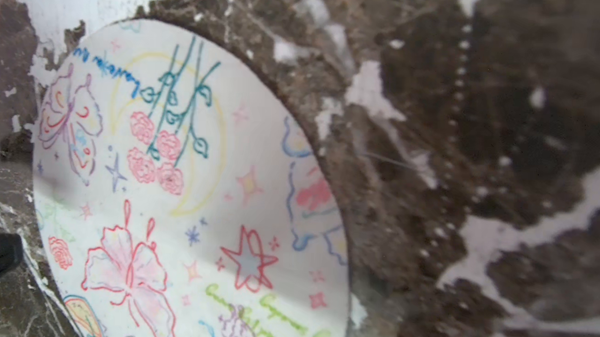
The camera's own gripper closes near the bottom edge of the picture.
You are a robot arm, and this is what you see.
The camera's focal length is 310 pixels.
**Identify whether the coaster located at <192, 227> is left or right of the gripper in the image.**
left

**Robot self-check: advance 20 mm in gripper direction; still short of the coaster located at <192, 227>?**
Yes

